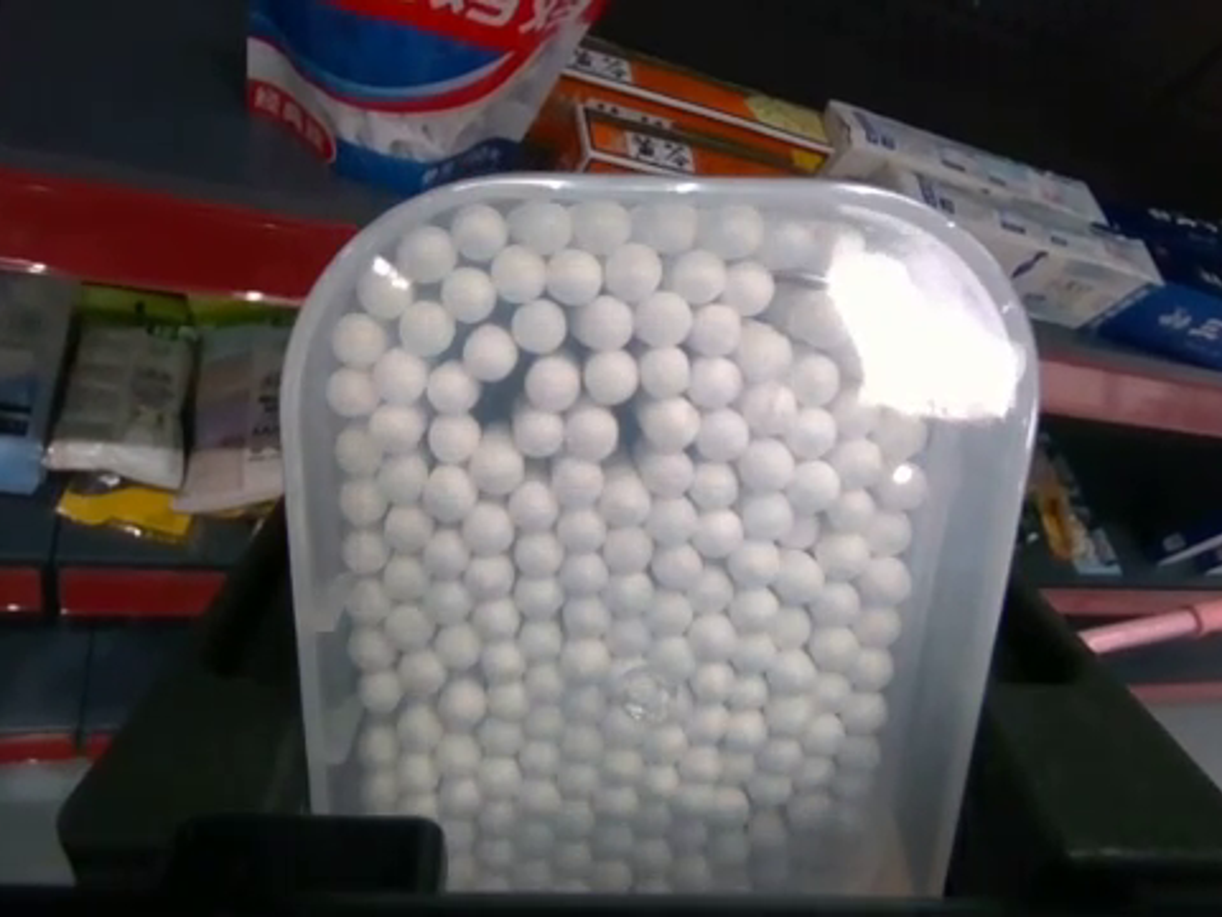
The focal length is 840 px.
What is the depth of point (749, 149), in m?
0.438
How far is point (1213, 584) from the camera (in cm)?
117.7
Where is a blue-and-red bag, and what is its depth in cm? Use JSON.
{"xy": [413, 62], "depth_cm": 33.7}
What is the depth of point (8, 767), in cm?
99.2
